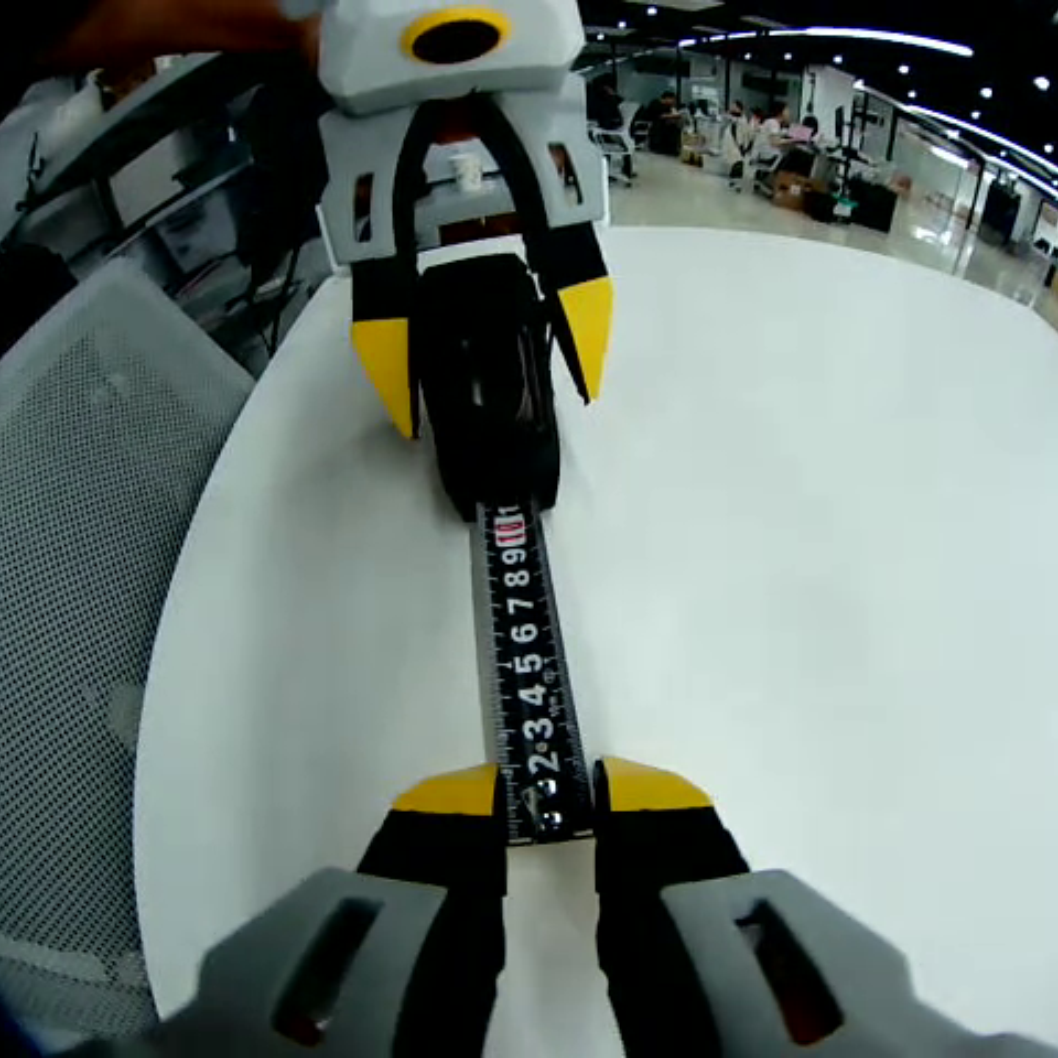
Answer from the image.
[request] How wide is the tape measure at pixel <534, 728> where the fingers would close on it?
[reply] About 2.4 cm across.
